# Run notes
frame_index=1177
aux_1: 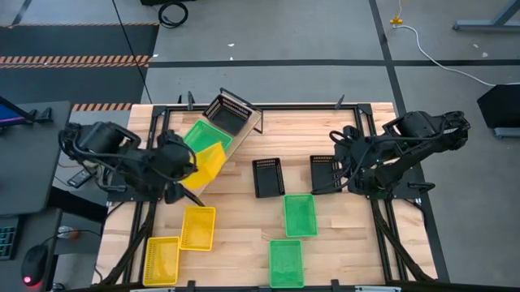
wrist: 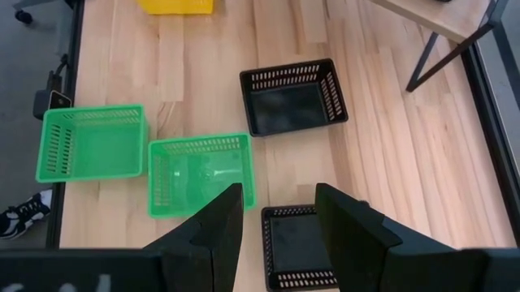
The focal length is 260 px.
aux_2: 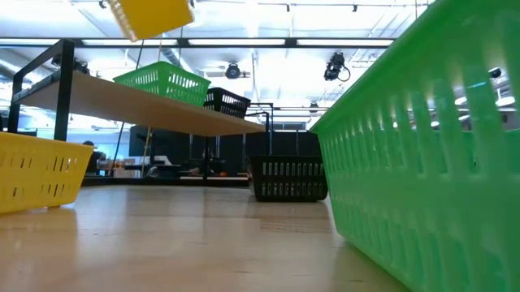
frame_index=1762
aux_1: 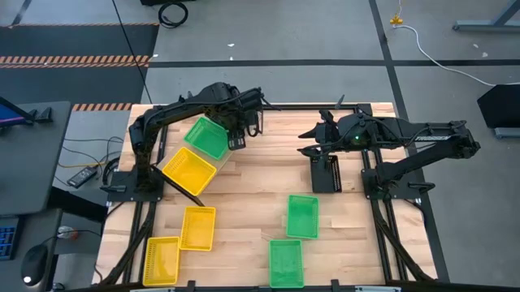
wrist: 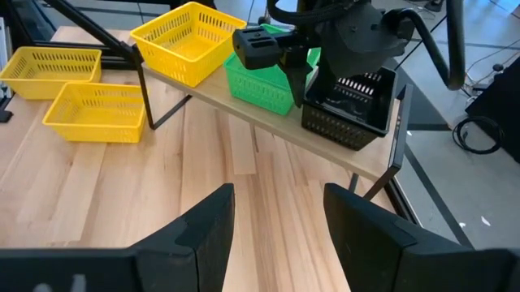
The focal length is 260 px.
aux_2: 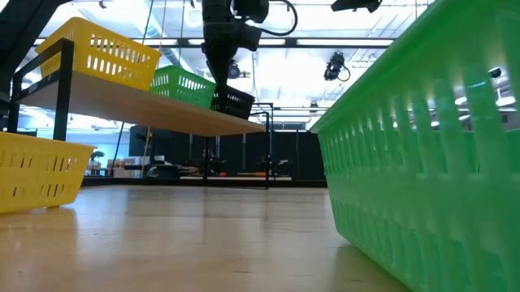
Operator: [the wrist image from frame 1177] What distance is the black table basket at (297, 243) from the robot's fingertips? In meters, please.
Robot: 0.331
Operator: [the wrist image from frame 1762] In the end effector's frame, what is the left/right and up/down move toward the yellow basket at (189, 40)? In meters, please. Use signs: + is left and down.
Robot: [0.135, -0.071]
